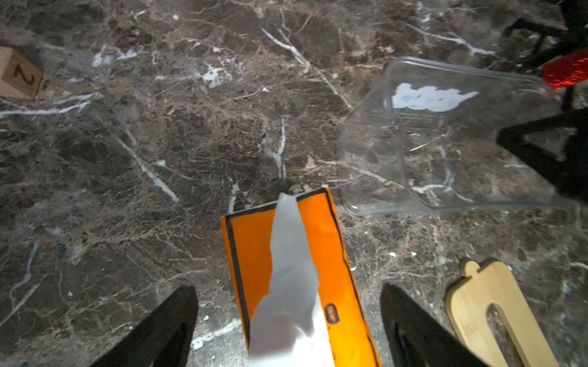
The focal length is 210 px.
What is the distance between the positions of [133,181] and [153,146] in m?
0.038

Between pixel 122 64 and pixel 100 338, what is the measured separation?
0.250m

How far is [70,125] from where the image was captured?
20.2 centimetres

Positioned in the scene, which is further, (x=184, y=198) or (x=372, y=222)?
(x=372, y=222)

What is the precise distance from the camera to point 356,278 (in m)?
0.230

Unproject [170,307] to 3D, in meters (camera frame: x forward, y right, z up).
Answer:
(0.075, -0.043, -0.044)

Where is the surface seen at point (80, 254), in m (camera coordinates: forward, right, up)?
(0.182, -0.184, -0.064)

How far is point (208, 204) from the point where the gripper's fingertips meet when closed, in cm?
14.7

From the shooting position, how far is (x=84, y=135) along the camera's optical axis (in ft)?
0.665

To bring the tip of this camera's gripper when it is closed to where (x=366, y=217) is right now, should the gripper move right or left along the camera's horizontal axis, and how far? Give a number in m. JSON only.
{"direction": "right", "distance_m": 0.093}

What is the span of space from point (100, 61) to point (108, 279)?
21.1cm

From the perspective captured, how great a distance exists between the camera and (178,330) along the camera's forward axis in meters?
0.078

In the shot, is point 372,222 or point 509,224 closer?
point 372,222

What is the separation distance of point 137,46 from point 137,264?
22.1cm

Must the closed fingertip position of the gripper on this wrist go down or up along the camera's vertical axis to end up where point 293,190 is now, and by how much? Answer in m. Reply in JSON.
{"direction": "up", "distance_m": 0.038}

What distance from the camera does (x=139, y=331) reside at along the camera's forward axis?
65 mm

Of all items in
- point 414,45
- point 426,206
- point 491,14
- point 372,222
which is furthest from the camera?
point 491,14

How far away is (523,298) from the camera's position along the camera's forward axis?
0.865ft

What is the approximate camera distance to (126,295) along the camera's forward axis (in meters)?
0.183

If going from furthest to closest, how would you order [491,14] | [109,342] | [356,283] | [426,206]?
[491,14] > [426,206] > [356,283] > [109,342]

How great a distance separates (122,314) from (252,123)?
210 mm

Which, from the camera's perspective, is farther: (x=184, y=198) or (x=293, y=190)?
(x=293, y=190)

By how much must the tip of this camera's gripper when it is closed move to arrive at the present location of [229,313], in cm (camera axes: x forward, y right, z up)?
(10.1, -5.7, -7.0)

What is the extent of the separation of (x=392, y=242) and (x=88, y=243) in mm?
312

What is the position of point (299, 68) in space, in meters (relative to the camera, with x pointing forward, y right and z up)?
(0.274, 0.014, 0.137)

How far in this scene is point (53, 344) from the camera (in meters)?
0.166

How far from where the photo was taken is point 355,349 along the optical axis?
0.129 m
